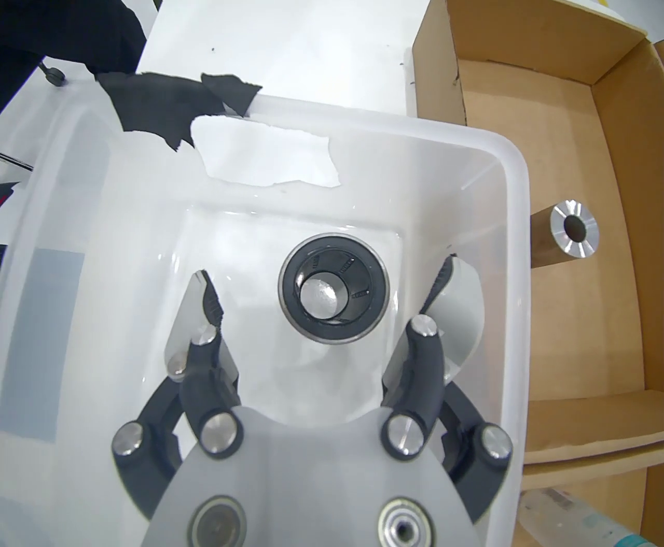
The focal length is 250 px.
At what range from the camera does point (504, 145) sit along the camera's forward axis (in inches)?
3.91

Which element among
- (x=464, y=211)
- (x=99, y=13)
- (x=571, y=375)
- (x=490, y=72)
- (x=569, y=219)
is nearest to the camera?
(x=464, y=211)

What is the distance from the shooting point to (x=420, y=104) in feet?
0.678

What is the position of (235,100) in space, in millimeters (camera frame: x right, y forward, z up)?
(-35, 96, 63)

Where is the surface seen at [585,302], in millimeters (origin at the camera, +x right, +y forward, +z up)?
(212, 185, -35)

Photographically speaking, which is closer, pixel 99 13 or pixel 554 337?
pixel 554 337

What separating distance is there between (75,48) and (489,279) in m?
0.641

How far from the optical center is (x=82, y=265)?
12.4 cm

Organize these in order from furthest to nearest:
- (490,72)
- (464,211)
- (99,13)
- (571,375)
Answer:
(99,13)
(490,72)
(571,375)
(464,211)

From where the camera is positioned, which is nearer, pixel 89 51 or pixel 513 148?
pixel 513 148

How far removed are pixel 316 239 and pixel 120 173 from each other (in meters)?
0.114

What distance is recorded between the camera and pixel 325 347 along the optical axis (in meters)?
0.175

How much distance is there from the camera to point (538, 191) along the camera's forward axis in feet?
0.661

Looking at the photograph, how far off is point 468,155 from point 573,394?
0.678 ft

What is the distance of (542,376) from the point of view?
172 millimetres

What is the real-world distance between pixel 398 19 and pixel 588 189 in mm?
246

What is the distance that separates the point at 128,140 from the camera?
121 millimetres

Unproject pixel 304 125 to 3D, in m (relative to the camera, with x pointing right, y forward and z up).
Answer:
(-0.008, 0.103, 0.056)

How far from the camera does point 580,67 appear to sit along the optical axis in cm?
21.2

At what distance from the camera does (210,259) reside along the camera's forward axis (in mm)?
182

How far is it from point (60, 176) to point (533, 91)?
36.2 centimetres

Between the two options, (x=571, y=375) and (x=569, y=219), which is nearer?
(x=569, y=219)

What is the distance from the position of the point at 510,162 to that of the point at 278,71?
0.697ft
